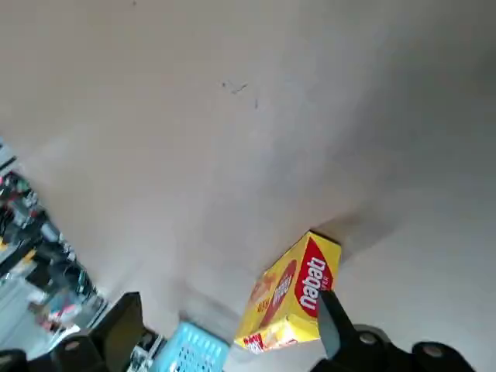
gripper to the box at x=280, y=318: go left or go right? right
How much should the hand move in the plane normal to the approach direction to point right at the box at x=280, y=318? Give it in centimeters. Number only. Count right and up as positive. (3.6, -7.3)
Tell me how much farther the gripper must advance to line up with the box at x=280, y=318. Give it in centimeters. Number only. 10.1
